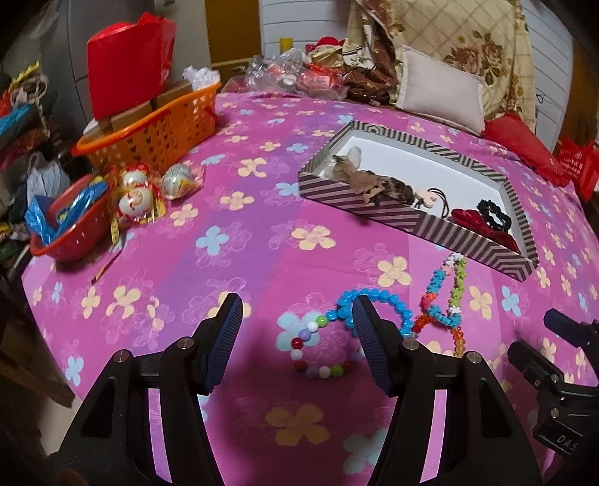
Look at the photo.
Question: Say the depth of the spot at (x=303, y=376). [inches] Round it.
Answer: 6

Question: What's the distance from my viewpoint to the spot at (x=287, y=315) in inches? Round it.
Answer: 7

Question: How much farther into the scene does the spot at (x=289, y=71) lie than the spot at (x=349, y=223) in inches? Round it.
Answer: 19

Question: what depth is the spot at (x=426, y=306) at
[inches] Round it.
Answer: 7

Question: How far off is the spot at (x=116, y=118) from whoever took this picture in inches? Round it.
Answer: 9

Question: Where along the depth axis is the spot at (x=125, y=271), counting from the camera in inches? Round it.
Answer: 8

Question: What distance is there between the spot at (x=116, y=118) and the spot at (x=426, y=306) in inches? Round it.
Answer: 19

